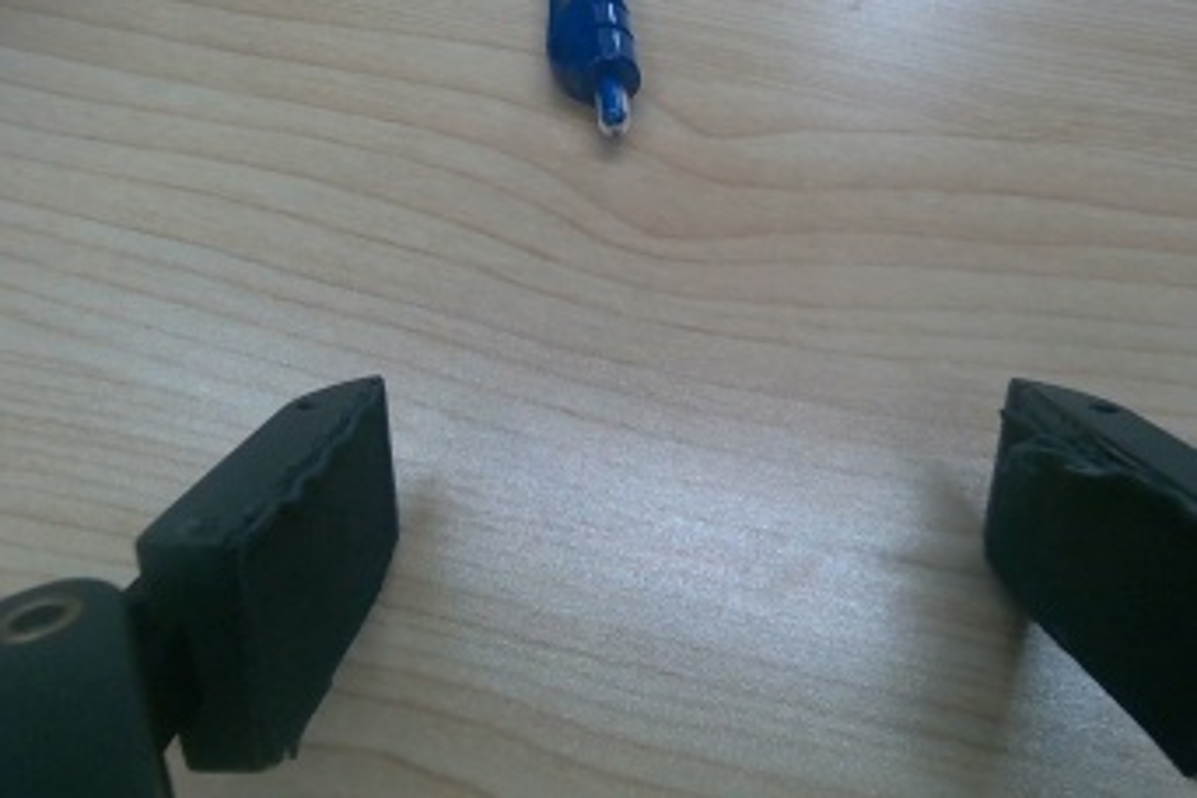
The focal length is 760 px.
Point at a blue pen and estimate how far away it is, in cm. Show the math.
Pixel: (593, 54)
Edges: (551, 53), (631, 39)
Span in pixels = sqrt((631 - 551)^2 + (53 - 39)^2) = 81 px
Real span: about 1.5 cm
Distance from the camera = focal length * real span / span in pixels = 760 * 1.5 / 81 = 14.1 cm
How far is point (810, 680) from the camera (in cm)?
9.5
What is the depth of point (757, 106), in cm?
14.2
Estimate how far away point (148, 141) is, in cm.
13.8
